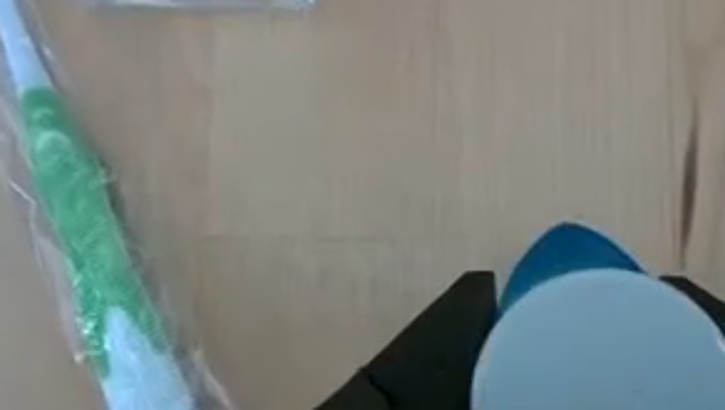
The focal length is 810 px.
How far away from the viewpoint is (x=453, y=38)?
16.4cm

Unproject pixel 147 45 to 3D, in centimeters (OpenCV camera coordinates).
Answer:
(-4.4, -3.4, 17.8)

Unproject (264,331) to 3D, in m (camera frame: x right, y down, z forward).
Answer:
(-0.018, 0.025, 0.164)

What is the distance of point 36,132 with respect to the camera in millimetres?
177

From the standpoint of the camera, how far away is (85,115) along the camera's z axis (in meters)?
0.179

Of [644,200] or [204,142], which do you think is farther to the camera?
[204,142]

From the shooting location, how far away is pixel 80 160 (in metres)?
0.174

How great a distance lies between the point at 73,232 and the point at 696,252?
12.3cm

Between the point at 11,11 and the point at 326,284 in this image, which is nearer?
the point at 326,284

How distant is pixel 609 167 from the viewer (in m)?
0.154

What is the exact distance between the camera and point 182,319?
168 mm

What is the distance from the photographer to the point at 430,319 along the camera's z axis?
90 mm

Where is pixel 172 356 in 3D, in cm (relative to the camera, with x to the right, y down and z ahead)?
(-3.6, 2.9, 16.6)

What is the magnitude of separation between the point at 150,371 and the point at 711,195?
113 millimetres

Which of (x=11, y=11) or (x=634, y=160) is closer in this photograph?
(x=634, y=160)

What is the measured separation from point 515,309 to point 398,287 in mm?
92

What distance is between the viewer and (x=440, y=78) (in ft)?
0.536

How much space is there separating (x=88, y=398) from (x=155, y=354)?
1.9 centimetres

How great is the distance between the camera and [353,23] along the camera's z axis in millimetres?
169

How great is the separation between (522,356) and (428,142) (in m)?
0.099
